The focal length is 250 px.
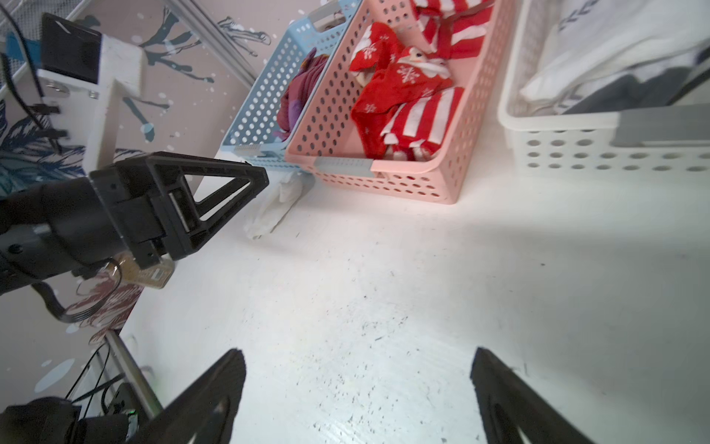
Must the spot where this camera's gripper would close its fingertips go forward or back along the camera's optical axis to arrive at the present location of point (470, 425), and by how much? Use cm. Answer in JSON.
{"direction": "forward", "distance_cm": 9.2}

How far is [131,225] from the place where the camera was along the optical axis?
6.30 inches

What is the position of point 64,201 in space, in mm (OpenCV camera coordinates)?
(-188, -11, 160)

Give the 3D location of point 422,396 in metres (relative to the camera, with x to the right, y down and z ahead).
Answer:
(0.056, 0.139, 0.210)

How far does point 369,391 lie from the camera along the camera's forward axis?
23.4 centimetres

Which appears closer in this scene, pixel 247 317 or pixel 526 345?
pixel 526 345

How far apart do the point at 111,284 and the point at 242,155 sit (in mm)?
487

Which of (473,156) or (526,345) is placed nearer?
(526,345)

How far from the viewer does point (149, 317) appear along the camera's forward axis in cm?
50.7

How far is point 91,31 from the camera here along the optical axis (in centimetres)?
15.5

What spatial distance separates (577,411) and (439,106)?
10.86 inches

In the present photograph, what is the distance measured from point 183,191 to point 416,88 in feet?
0.893

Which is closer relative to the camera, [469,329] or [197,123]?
[469,329]

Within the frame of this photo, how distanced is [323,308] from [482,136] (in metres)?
0.258

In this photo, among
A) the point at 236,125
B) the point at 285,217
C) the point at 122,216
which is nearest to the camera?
the point at 122,216

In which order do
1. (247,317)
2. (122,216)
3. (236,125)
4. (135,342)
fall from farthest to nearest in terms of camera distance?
(135,342), (236,125), (247,317), (122,216)

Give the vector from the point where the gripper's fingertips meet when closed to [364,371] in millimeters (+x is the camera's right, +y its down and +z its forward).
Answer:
(7, 88, 148)

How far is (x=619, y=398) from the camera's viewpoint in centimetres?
15.5

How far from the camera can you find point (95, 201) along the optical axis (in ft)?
0.543

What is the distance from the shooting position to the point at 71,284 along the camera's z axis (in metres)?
0.533

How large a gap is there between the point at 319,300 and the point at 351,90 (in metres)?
0.293

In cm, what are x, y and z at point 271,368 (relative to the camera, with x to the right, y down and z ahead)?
(-10.3, 16.9, 30.2)

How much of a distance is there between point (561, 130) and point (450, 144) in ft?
0.234

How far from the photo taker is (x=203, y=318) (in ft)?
1.342

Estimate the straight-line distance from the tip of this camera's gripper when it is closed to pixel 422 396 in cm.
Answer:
15.5

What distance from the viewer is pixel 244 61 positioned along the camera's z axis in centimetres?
74.6

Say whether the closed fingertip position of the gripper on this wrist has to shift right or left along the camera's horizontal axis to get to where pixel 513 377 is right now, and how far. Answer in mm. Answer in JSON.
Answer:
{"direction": "right", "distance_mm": 47}
